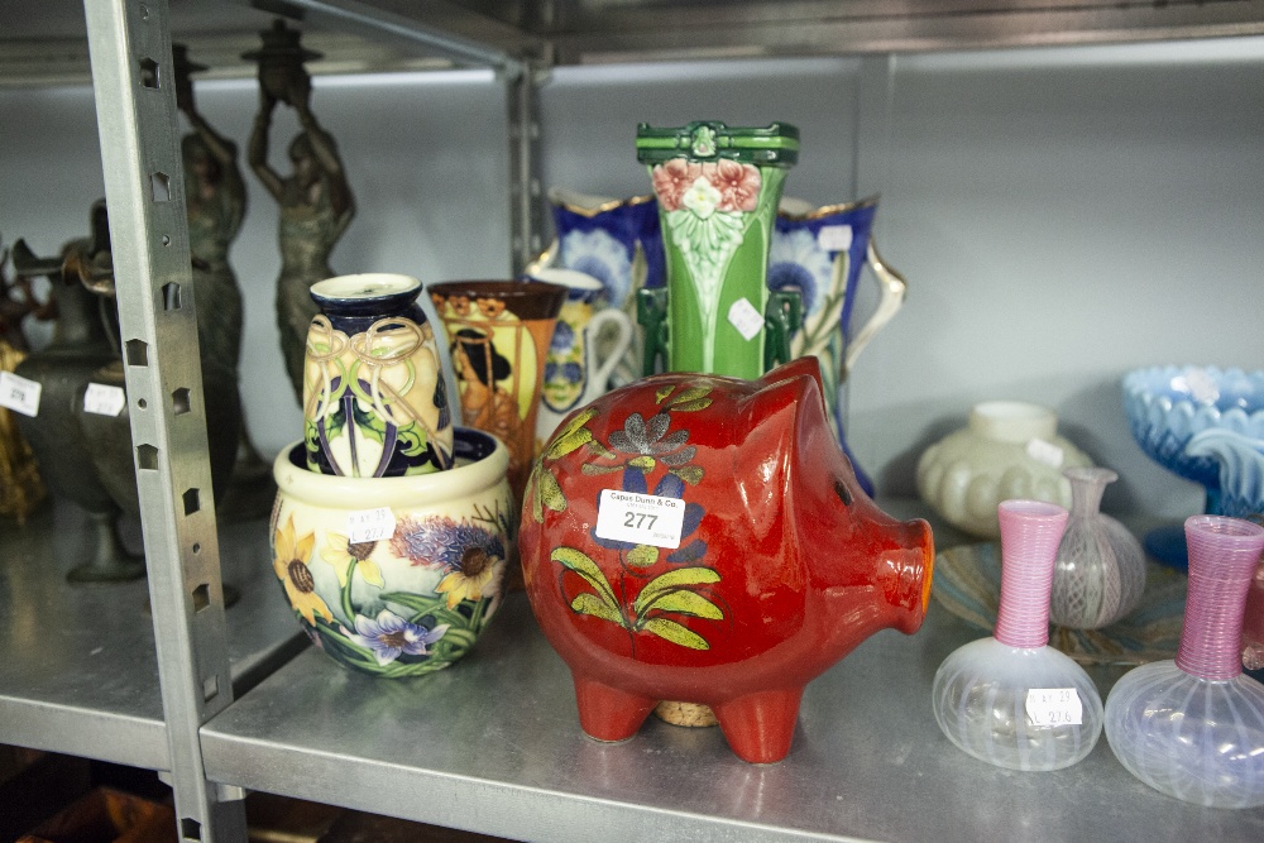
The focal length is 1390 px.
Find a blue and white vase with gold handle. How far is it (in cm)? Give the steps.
Location: (832, 292)
Edge pixels: (822, 206), (867, 492)
Apparent span = √((867 - 822)² + (492 - 206)²) = 290 px
Physical span ≈ 23.3 cm
Depth = focal length × physical span / apparent span = 1390 × 23.3 / 290 = 111.7 cm
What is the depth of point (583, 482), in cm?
80.8
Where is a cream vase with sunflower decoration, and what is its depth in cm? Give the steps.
Location: (395, 557)
Edge pixels: (281, 585), (516, 527)
Apparent span = √((516 - 281)² + (585 - 527)²) = 242 px
Physical span ≈ 15.5 cm
Depth = focal length × physical span / apparent span = 1390 × 15.5 / 242 = 89.0 cm
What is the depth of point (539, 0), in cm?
121.8
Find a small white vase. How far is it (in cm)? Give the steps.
Location: (997, 465)
Edge pixels: (922, 496), (1063, 437)
Apparent span = √((1063 - 922)² + (496 - 437)²) = 153 px
Physical span ≈ 12.7 cm
Depth = focal length × physical span / apparent span = 1390 × 12.7 / 153 = 115.4 cm
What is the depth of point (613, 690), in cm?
84.8
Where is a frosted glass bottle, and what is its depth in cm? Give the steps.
Location: (1020, 662)
Edge pixels: (1015, 769), (1028, 501)
Apparent span = √((1028 - 1015)² + (769 - 501)²) = 268 px
Physical span ≈ 16.1 cm
Depth = focal length × physical span / apparent span = 1390 × 16.1 / 268 = 83.5 cm
